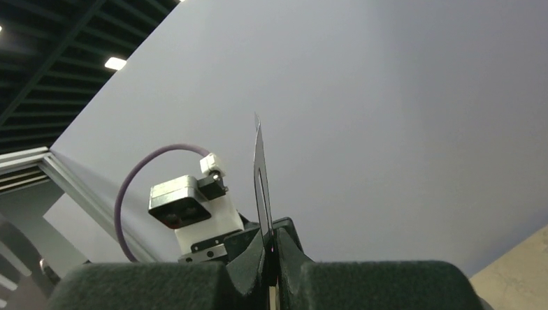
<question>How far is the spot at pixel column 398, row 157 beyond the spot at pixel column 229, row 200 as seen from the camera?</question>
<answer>40 centimeters</answer>
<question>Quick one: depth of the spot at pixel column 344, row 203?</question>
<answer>71 centimeters</answer>
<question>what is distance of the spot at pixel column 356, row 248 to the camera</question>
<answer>74 centimeters</answer>
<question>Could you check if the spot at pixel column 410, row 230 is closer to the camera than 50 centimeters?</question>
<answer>No</answer>
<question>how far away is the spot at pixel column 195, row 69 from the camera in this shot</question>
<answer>68 centimeters</answer>
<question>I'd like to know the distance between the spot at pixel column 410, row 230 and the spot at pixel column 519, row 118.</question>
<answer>34 centimeters</answer>
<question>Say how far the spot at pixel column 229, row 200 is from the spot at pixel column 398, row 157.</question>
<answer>51 centimeters</answer>
